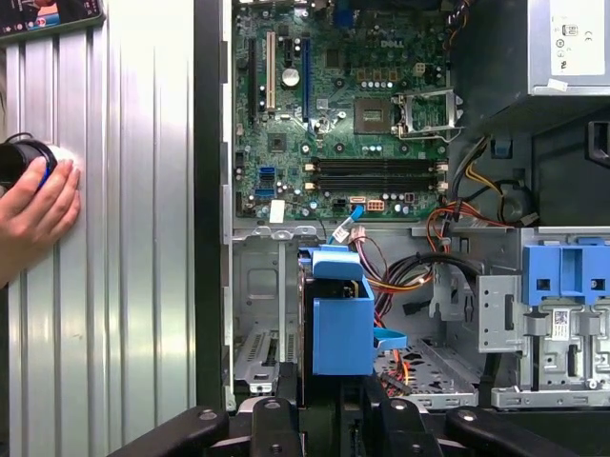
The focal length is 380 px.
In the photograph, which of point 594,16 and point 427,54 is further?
point 427,54

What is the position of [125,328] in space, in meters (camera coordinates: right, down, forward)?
(-0.215, 0.114, 0.448)

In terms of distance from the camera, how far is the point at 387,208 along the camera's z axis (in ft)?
1.419

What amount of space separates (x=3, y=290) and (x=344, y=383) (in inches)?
19.66

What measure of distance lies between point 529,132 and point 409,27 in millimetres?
180

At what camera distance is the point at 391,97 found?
0.431 metres

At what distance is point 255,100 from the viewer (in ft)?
1.390

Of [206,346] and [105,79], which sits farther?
[105,79]

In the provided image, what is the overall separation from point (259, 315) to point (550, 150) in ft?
1.233

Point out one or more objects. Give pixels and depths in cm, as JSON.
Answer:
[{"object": "disk", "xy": [342, 319], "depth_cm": 11.8}]

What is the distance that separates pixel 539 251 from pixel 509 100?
13.4 centimetres

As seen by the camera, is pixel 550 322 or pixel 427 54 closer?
pixel 550 322

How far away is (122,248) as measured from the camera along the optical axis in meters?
0.447

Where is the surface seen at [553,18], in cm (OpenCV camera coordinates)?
(19.6, -17.0, 29.4)

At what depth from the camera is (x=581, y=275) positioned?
283 millimetres

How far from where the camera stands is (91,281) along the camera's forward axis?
446 millimetres

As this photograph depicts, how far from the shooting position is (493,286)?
0.956 feet

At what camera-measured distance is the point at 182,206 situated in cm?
44.8
